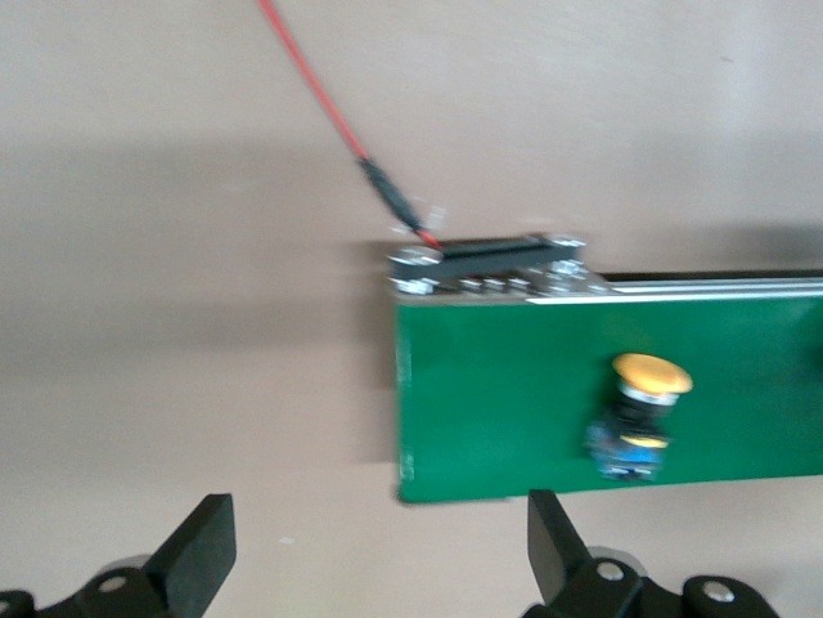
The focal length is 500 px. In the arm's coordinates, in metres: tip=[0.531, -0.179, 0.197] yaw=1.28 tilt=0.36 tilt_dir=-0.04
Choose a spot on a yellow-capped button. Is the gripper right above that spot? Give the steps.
Yellow-capped button: at (650, 374)
Going straight down, the gripper lands at: (372, 281)
Error right in the image ≈ 0.166 m
Error up in the image ≈ -0.039 m
Image right, in the arm's axes = (cos(yaw), sin(yaw)) = (cos(1.28), sin(1.28)) = (0.287, 0.958)
Image up, in the arm's axes = (-sin(yaw), cos(yaw)) = (-0.958, 0.287)
Move = error right × image right + error up × image up = 0.166 × (0.287, 0.958) + (-0.039) × (-0.958, 0.287) = (0.085, 0.148) m
Target = tip + move = (0.531, -0.179) + (0.085, 0.148) = (0.616, -0.031) m
Length of the move = √(0.085² + 0.148²) = 0.171 m
Lined up (within 0.02 m)? 0.171 ≥ 0.02, so no
